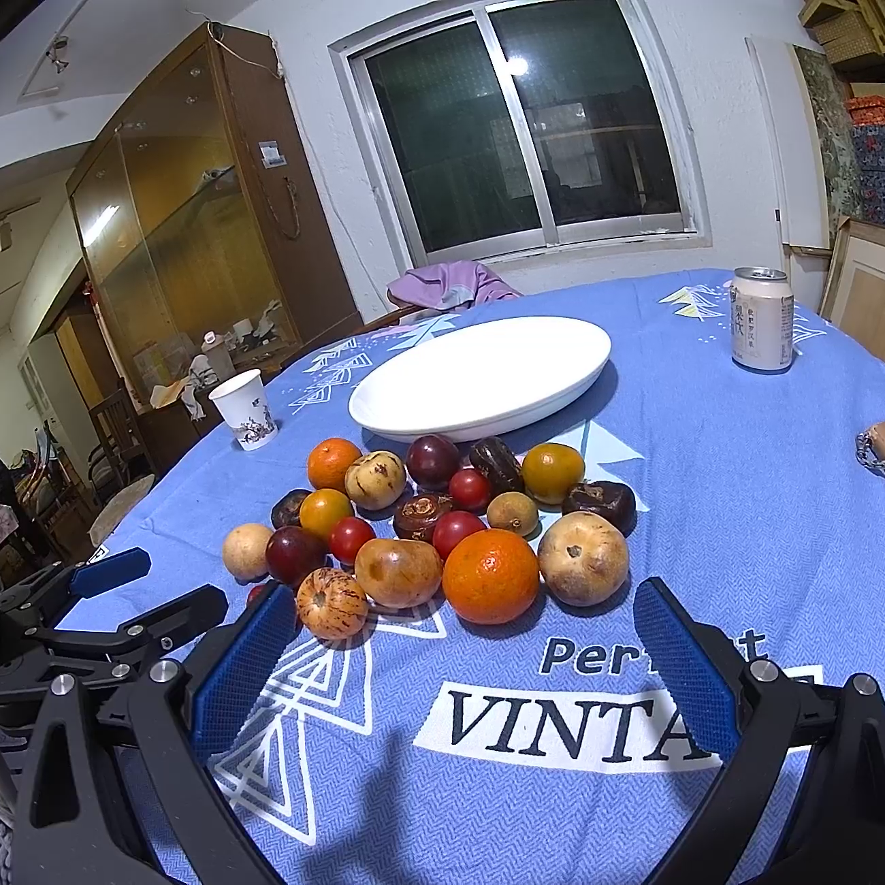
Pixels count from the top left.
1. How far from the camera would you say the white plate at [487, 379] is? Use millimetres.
423 mm.
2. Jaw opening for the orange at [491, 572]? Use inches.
1.7 in.
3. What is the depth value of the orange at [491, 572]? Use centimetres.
17.4 cm.
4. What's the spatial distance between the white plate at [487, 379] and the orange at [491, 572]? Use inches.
11.1 in.
